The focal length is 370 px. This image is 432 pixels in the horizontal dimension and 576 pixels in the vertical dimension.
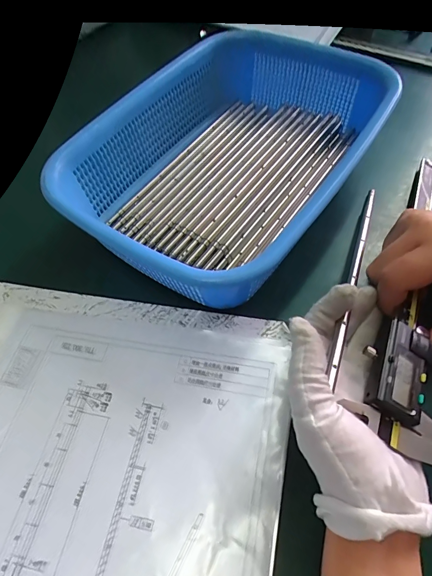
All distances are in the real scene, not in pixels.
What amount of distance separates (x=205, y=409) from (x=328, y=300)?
0.353ft

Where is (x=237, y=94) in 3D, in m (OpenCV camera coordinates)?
(0.023, -0.211, 0.404)

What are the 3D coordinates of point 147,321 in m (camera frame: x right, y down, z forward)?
(-0.054, 0.026, 0.289)

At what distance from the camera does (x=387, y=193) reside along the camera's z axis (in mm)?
347

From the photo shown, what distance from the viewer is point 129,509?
8.66 inches

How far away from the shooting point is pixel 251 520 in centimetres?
21.2

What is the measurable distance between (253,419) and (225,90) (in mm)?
338

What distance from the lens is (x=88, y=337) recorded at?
11.17 inches

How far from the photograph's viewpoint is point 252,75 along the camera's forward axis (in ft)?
1.276

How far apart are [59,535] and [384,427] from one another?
196 millimetres

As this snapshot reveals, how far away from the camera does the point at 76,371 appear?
0.271 metres

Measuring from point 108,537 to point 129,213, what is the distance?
24.8 cm

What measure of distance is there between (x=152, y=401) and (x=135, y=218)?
0.551 ft

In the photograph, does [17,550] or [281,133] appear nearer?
[17,550]

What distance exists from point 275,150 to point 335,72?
0.282 feet

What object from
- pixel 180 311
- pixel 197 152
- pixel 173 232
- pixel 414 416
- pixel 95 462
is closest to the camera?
pixel 414 416

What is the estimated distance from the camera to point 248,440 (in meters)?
0.234

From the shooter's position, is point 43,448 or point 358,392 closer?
point 358,392

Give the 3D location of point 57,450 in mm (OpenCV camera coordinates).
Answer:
(-104, 106, 242)

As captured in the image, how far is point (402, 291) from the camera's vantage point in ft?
0.790

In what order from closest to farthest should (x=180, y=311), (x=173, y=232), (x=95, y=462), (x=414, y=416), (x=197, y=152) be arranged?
1. (x=414, y=416)
2. (x=95, y=462)
3. (x=180, y=311)
4. (x=173, y=232)
5. (x=197, y=152)

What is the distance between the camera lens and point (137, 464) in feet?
0.767

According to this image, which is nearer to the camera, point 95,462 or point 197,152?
point 95,462
